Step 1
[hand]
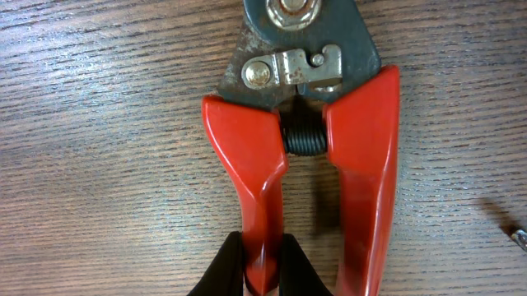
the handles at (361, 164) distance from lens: 3 inches
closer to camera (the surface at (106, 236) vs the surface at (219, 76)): the surface at (219, 76)
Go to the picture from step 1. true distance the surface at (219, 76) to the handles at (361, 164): 2 inches
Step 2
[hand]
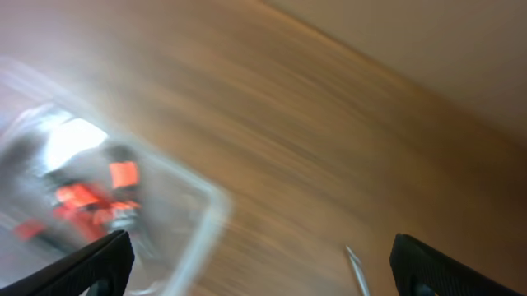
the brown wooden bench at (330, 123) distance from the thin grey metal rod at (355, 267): 9 inches
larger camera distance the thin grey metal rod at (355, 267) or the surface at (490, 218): the surface at (490, 218)
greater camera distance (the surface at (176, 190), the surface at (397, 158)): the surface at (397, 158)
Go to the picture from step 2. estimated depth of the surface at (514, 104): 19 inches
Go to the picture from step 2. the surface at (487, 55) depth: 16 inches
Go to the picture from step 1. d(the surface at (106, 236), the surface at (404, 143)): 5 inches
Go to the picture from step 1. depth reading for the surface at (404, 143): 3 inches
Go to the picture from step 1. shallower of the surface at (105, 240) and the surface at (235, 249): the surface at (235, 249)
